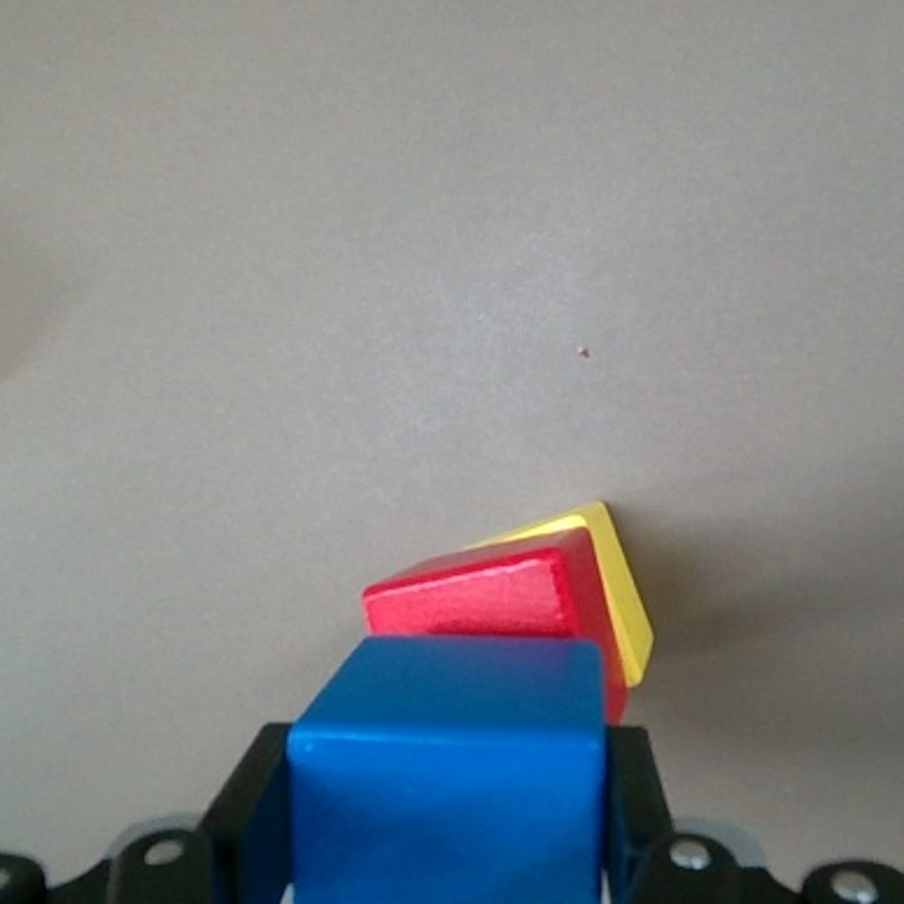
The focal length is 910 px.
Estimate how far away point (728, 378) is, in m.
0.287
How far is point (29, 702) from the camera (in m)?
0.348
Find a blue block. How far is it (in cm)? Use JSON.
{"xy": [448, 758], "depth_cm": 13.4}
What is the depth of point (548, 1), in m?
0.296
